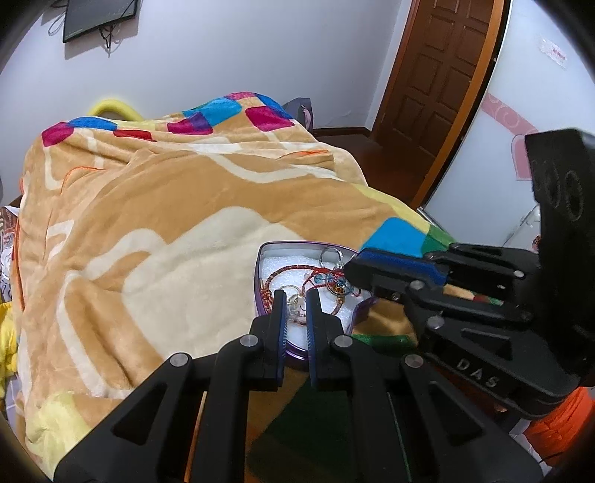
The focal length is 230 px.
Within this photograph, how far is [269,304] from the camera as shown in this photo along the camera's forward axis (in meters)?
0.151

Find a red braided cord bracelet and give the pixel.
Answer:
(298, 268)

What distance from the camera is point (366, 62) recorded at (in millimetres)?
1373

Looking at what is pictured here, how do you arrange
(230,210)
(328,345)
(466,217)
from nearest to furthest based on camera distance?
(328,345) → (230,210) → (466,217)

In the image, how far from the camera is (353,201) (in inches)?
10.98

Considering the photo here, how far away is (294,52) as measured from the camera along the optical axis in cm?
107.4

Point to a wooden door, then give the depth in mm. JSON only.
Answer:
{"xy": [439, 74], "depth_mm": 1120}

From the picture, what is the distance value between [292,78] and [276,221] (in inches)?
56.35

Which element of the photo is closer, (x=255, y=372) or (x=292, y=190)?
(x=255, y=372)

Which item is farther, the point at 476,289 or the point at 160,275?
the point at 160,275

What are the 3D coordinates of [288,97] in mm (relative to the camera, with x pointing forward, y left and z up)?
(1335, 65, 957)

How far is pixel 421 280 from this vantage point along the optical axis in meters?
0.102

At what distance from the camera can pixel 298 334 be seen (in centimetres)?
13.5

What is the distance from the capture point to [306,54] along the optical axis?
3.685 feet

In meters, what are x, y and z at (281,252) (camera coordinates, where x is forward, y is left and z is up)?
(0.187, 0.013, -0.011)

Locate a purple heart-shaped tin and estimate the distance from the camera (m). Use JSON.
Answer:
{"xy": [268, 260], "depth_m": 0.179}

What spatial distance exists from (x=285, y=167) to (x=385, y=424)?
31.6 centimetres

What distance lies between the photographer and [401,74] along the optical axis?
138.8cm

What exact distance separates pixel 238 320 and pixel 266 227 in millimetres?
102

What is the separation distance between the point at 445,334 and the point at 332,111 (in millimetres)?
1909
